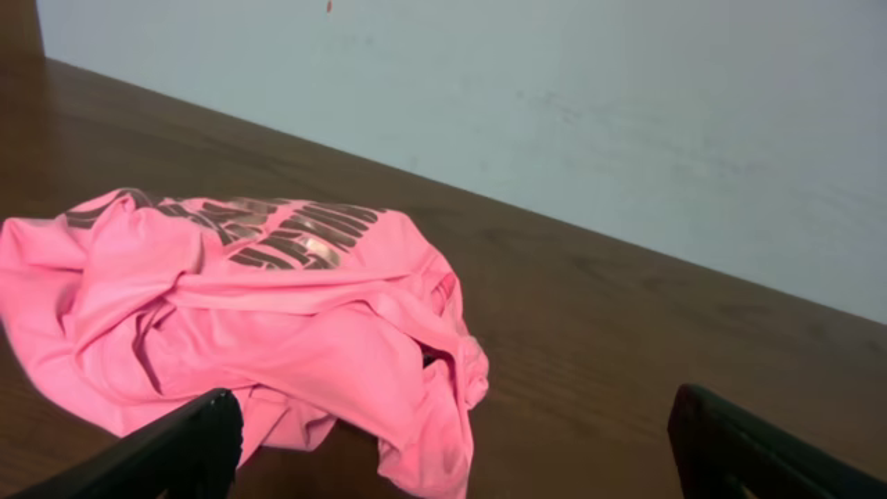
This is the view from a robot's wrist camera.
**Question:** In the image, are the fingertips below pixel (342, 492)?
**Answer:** no

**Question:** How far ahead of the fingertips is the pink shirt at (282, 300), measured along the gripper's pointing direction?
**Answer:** ~7 inches

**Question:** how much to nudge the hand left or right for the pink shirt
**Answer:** left 4 inches

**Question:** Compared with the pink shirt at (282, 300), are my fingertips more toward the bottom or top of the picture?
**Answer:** bottom

